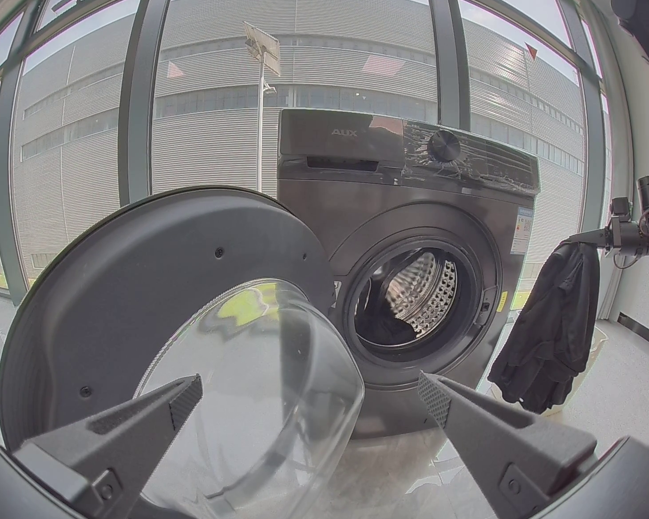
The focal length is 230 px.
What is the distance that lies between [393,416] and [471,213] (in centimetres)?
57.0

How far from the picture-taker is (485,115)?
3.063 ft

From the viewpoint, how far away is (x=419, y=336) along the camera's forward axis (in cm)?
60.0

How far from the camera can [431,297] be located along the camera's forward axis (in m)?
0.554

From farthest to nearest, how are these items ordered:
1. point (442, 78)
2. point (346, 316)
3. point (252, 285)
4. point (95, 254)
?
1. point (442, 78)
2. point (346, 316)
3. point (252, 285)
4. point (95, 254)

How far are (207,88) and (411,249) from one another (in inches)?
44.83

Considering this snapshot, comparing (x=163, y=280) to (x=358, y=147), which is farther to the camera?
(x=358, y=147)

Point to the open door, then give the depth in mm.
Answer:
(173, 312), 135 mm

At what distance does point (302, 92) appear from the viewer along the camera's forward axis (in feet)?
2.964

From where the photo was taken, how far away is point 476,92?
902 millimetres

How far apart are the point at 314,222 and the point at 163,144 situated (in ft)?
3.334

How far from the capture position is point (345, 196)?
15.48 inches

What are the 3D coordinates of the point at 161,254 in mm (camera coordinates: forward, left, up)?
(122, 100, 3)

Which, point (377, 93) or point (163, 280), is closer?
point (163, 280)

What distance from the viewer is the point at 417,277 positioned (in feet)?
1.764

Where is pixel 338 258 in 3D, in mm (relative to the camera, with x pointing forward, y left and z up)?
(430, -26, 1)

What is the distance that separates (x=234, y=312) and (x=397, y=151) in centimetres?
36.0

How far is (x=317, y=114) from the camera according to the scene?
351 millimetres
